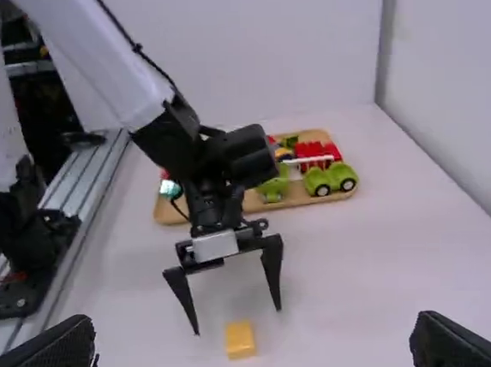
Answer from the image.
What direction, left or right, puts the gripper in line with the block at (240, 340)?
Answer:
Easy: left.
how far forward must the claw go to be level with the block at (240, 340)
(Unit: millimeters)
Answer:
Estimated 218 mm.
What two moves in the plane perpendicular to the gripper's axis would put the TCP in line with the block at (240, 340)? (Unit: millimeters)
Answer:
It's 17 mm left and 239 mm down.
